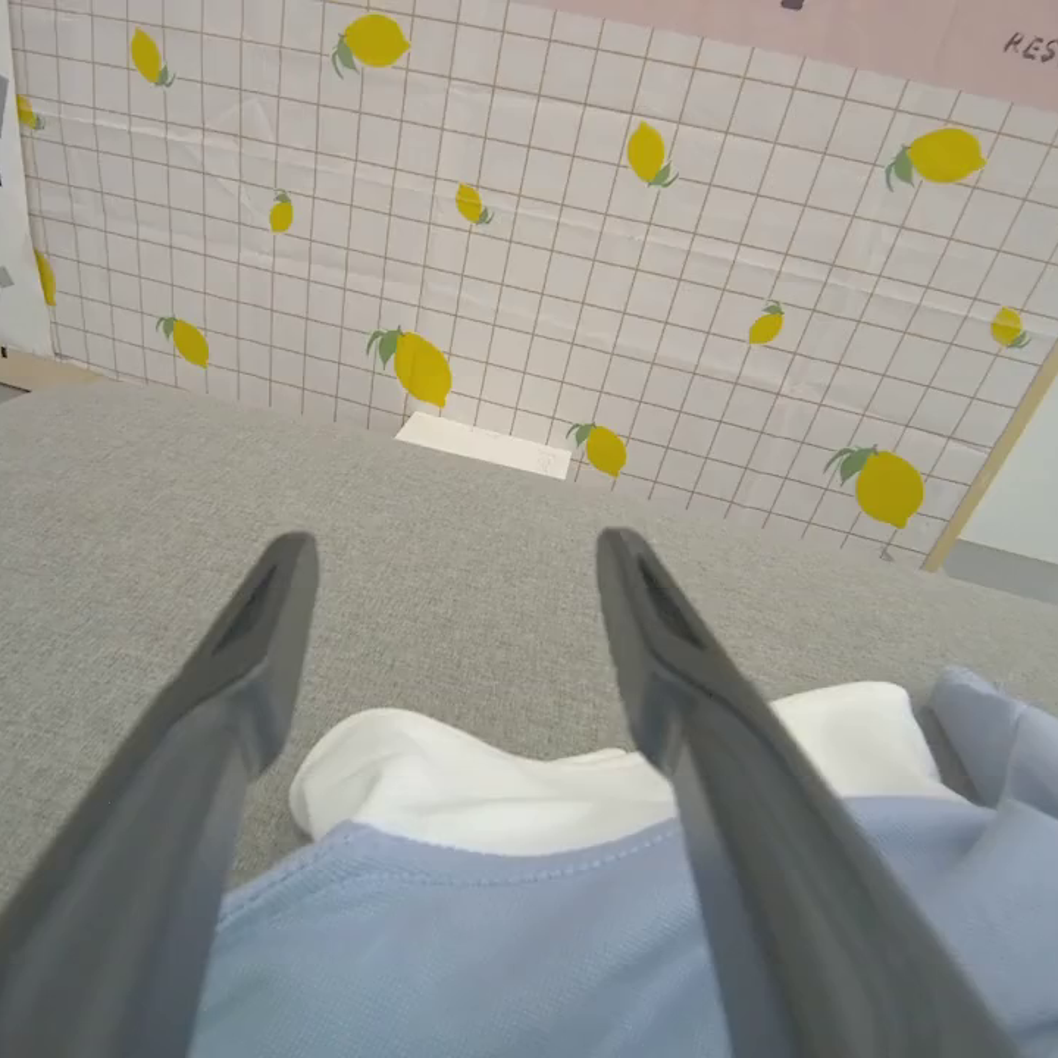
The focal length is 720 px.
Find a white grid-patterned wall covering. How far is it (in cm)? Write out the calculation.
Position in the image: (585, 303)
Endpoints: (27, 132), (1047, 352)
Apparent size = sqrt((1047 - 27)^2 + (352 - 132)^2) = 1043 px
Physical size: about 125.0 cm
Distance = focal length * physical size / apparent size = 720 * 125.0 / 1043 = 86.3 cm
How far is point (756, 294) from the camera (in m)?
0.804
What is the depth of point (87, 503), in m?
0.341
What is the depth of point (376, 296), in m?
0.925
